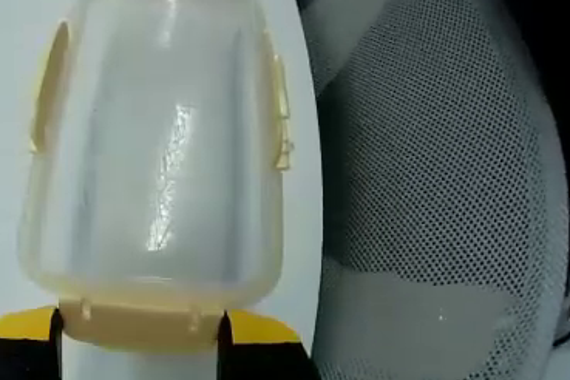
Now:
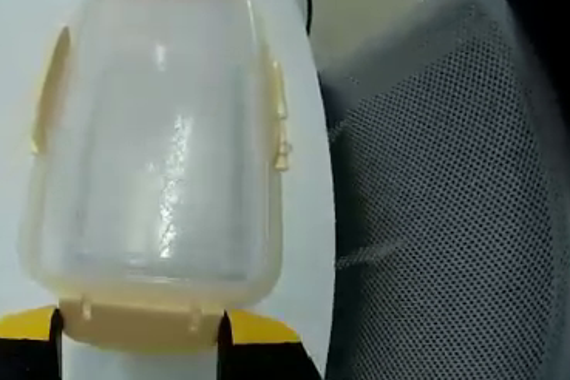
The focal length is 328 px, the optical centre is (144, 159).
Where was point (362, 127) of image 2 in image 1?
[320, 3]
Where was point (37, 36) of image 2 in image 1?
out of view
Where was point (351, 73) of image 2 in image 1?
out of view
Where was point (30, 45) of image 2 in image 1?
out of view
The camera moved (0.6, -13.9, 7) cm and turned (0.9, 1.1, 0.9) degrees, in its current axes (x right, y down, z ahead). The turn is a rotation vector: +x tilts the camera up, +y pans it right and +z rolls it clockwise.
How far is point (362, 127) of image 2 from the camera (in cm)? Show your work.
In image 1: (320, 3)
Lens distortion: too large to triangulate
Depth ≈ 21.8 cm
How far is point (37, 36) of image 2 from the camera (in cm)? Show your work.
In image 1: out of view, so can't triangulate
Depth ≈ 26.2 cm
